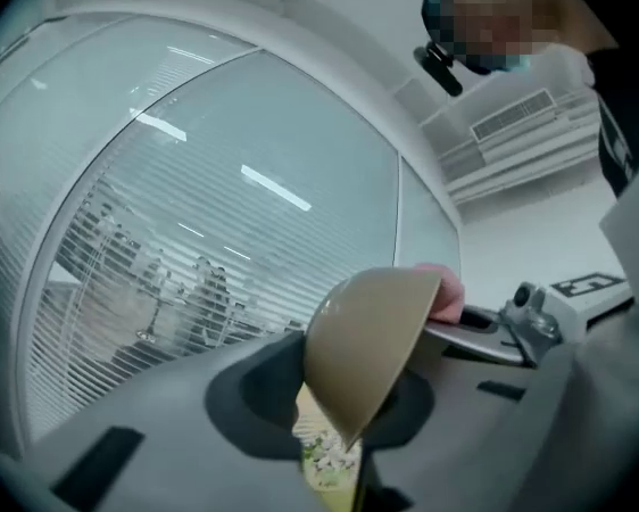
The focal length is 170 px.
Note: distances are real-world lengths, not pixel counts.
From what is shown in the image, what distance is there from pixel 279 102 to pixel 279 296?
0.718 m

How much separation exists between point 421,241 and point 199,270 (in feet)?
3.332

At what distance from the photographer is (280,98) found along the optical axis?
535 millimetres

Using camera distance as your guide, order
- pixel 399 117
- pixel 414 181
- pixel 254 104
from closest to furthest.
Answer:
pixel 254 104 < pixel 414 181 < pixel 399 117

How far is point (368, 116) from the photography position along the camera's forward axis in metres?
0.848

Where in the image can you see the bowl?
(365,341)

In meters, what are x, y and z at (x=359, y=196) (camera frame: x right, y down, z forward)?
(0.165, -0.243, 0.666)

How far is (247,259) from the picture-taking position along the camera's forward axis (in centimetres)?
40.0

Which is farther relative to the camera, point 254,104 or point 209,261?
point 254,104

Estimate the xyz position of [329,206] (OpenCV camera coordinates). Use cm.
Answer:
(3.3, -16.9, 56.9)

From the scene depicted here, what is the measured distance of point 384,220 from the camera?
2.399 ft

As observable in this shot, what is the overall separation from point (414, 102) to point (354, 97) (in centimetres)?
97.4

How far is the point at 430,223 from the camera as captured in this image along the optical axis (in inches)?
40.24

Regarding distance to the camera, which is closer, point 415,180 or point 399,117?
point 415,180

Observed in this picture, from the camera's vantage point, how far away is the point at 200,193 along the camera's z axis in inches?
13.94

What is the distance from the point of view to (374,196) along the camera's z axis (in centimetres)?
72.2

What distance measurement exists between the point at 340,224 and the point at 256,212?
0.933 feet

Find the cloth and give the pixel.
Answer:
(441, 288)

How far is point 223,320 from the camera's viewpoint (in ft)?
1.138
